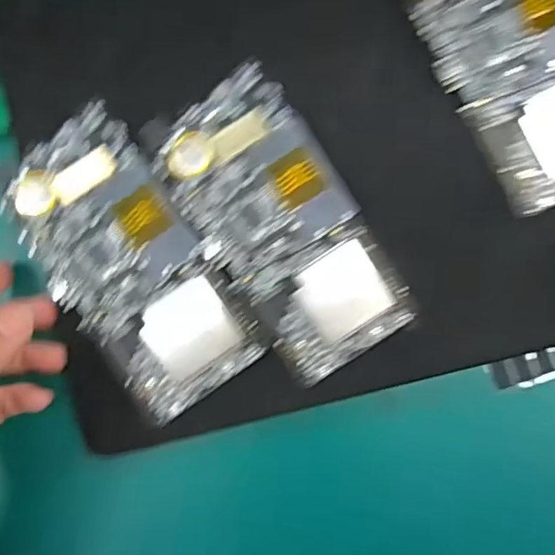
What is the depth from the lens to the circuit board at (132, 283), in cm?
28.2
